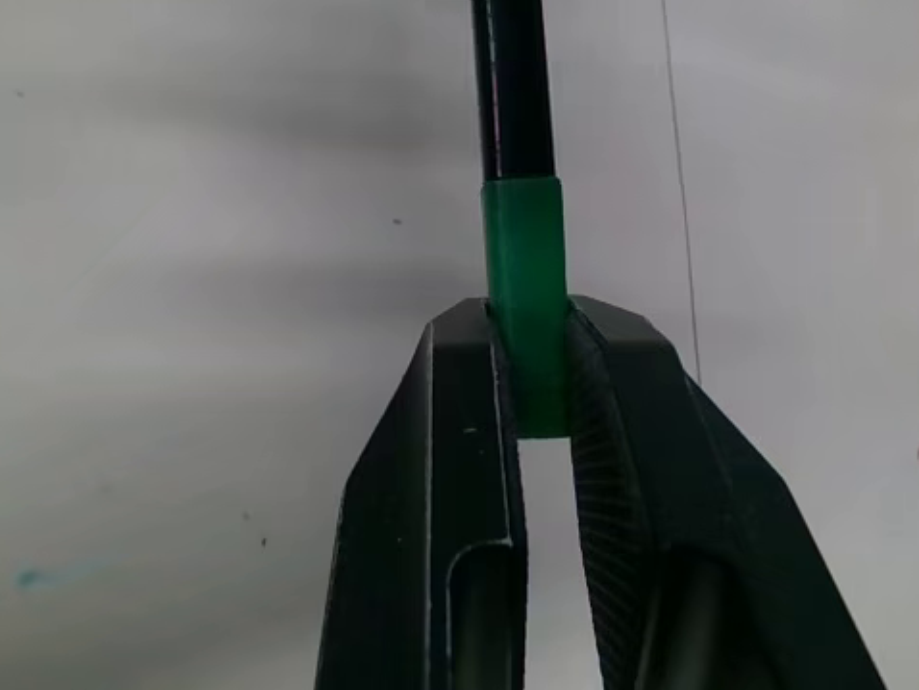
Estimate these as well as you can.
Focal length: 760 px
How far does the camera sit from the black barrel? 9.9cm
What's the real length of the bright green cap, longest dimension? 3.2cm
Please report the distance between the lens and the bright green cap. 9.3cm
